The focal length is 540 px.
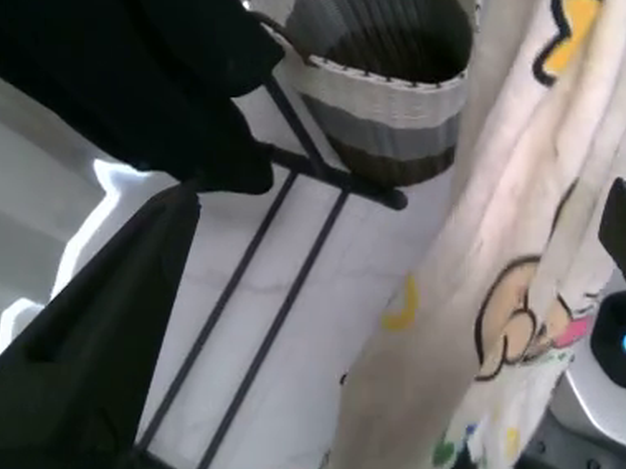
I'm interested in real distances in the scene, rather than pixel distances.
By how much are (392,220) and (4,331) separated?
0.890m

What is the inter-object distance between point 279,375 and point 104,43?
2.413 ft

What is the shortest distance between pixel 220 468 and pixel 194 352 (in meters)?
0.243

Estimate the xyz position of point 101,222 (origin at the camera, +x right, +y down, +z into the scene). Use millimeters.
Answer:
(-499, -31, 1321)

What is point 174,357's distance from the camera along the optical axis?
1200 millimetres

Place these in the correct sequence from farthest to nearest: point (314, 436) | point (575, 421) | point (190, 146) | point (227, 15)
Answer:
point (314, 436) > point (190, 146) > point (227, 15) > point (575, 421)

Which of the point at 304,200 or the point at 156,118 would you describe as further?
the point at 304,200

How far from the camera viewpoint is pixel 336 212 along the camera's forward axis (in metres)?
1.235

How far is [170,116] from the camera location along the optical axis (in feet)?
2.421

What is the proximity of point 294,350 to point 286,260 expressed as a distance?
206 millimetres

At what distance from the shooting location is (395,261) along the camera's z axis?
3.787ft

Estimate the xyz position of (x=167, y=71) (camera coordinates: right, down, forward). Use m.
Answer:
(-0.181, -0.206, 0.685)

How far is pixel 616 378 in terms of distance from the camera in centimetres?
34.1

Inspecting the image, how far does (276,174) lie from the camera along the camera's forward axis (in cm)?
131.3

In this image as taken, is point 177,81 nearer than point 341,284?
Yes

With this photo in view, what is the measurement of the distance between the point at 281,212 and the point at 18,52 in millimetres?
714

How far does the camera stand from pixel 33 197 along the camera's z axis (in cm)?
117.6

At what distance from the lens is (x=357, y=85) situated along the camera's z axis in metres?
0.809

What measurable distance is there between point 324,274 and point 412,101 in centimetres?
50.1

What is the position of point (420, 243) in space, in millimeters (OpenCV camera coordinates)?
(236, 19, 1152)

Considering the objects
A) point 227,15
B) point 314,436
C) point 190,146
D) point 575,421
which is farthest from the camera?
point 314,436

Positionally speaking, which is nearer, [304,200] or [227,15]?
[227,15]

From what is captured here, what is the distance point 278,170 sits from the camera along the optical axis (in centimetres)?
131.6
